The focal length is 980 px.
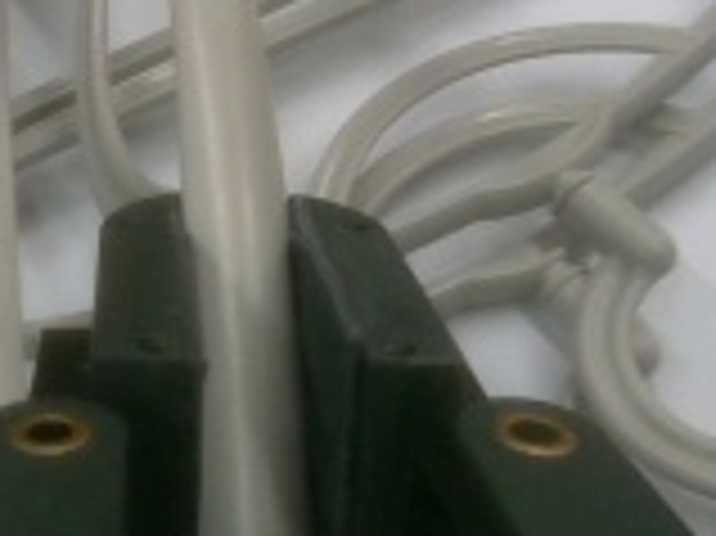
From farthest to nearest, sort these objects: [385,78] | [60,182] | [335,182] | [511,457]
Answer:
[385,78] → [60,182] → [335,182] → [511,457]

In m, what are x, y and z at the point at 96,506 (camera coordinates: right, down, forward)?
(-0.016, 0.015, 0.061)

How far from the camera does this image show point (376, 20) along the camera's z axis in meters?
0.305

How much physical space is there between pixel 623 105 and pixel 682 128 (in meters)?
0.019

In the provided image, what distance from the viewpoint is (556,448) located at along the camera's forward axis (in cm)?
7.4

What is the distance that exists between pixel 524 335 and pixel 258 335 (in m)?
0.156

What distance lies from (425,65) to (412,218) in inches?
1.99

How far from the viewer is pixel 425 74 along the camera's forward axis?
0.884 feet

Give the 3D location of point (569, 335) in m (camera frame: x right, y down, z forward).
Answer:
(0.045, 0.014, 0.231)

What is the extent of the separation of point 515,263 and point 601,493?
17.5 cm

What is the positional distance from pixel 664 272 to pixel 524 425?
0.161 metres

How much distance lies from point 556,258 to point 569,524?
17.9 centimetres

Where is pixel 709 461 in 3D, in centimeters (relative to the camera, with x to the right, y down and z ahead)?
(6.5, 3.7, 20.9)

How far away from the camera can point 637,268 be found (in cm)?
22.8

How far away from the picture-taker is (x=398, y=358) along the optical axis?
0.254 feet

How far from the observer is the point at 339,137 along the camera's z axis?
252 millimetres

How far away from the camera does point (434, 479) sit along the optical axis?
0.247 feet

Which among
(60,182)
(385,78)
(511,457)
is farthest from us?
(385,78)

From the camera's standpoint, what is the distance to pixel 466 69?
275mm

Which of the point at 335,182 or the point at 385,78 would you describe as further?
the point at 385,78

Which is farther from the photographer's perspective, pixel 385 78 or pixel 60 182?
pixel 385 78

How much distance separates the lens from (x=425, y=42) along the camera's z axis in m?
0.298

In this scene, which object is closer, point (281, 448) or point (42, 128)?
point (281, 448)
